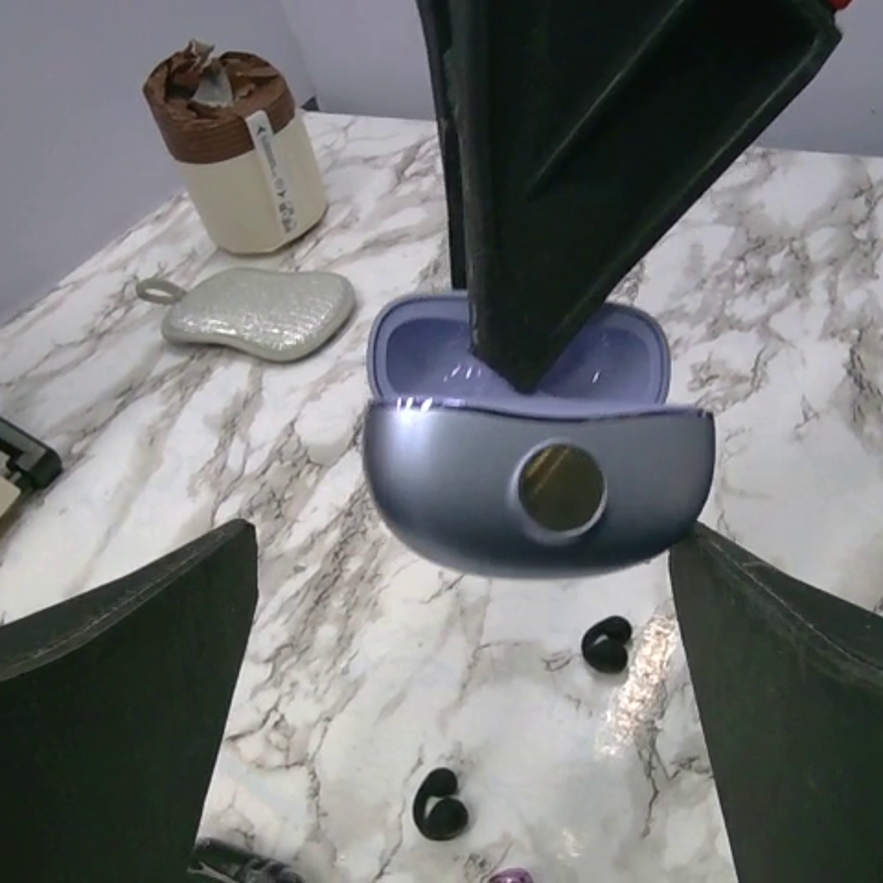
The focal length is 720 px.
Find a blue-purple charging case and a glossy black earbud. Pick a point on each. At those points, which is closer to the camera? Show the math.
Blue-purple charging case: pixel (466, 455), depth ~ 11.5 cm
Glossy black earbud: pixel (442, 823), depth ~ 28.2 cm
Depths: 11.5 < 28.2
Closer to the camera: blue-purple charging case
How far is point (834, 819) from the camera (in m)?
0.078
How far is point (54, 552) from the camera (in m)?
0.430
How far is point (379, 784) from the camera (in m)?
0.307
